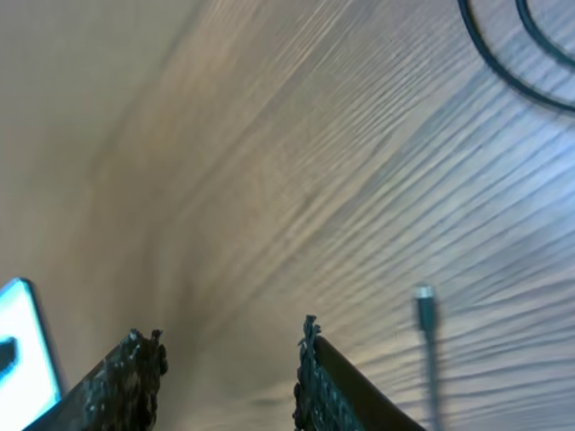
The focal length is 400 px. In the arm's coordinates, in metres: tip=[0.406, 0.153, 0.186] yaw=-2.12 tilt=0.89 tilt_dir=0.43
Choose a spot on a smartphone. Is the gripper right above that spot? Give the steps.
Smartphone: at (24, 390)
Going straight down, the gripper lands at: (471, 276)
Gap right in the image ≈ -0.191 m
Gap up in the image ≈ -0.073 m
Image right, in the arm's axes = (cos(yaw), sin(yaw)) = (cos(-2.12), sin(-2.12)) = (-0.522, -0.853)
Image up, in the arm's axes = (-sin(yaw), cos(yaw)) = (0.853, -0.522)
Move = gap right × image right + gap up × image up = -0.191 × (-0.522, -0.853) + (-0.073) × (0.853, -0.522) = (0.037, 0.201) m
Target = tip + move = (0.406, 0.153) + (0.037, 0.201) = (0.443, 0.354) m
Distance to move = √(0.037² + 0.201²) = 0.204 m
Lined up (within 0.02 m)? 0.204 ≥ 0.02, so no
